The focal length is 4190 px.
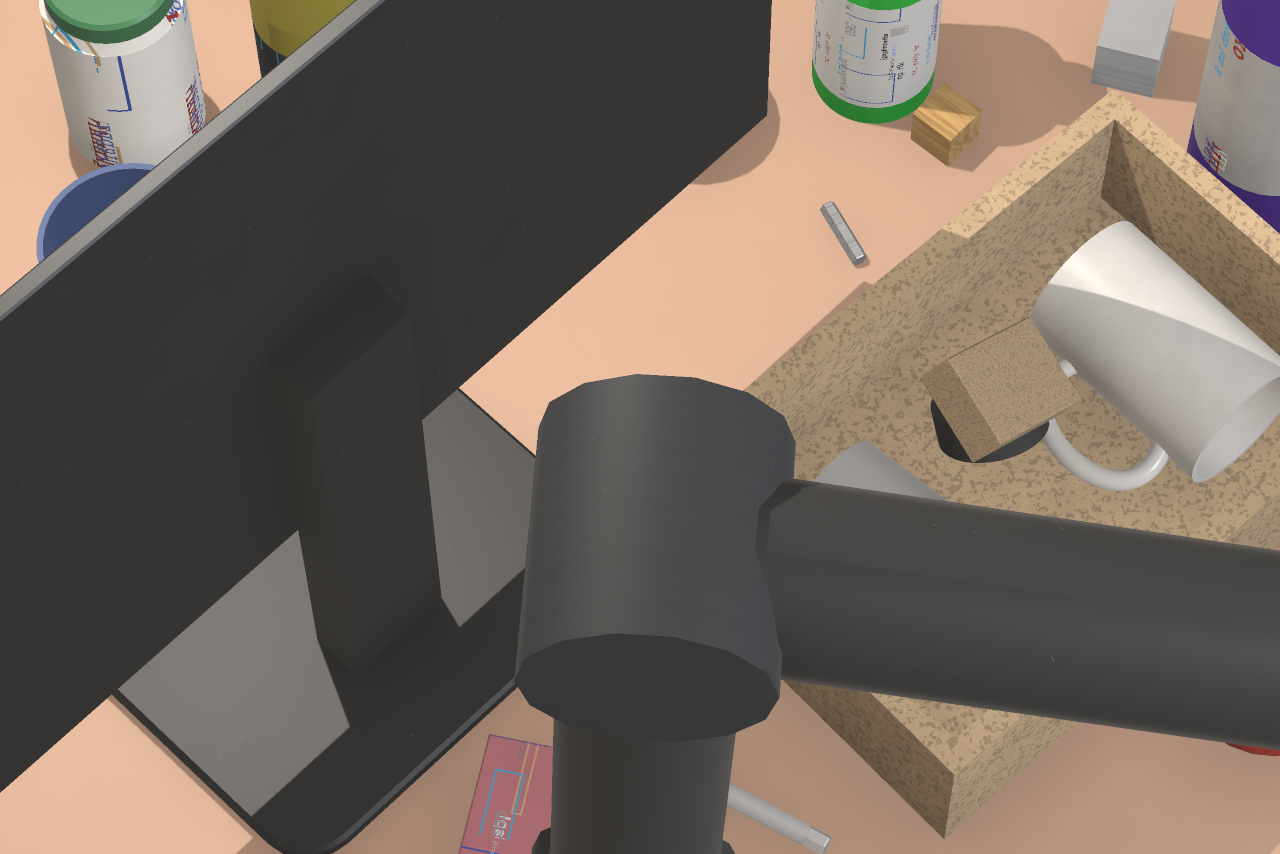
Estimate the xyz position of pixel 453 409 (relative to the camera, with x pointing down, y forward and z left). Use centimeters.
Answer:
(-0.8, 197.4, 8.8)

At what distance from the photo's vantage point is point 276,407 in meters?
1.72

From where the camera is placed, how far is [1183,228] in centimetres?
198.6

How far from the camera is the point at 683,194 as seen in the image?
2.04 metres

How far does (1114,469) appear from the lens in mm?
1942

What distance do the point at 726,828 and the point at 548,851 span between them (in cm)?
23.5

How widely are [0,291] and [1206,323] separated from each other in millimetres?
575

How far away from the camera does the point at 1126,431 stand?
1974 mm

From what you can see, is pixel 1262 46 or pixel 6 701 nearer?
pixel 6 701

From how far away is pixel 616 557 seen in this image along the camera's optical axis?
1.29 metres

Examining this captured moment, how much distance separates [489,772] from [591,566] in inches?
22.47

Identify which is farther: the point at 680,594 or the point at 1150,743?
the point at 1150,743

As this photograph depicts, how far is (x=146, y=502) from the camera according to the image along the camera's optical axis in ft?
5.53

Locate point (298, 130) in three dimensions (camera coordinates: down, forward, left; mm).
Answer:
(-111, 1569, 128)

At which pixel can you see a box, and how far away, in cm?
[1000, 388], 187.9 cm

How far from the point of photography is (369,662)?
191.4 centimetres

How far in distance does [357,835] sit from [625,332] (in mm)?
284

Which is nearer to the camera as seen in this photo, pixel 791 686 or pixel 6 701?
pixel 6 701
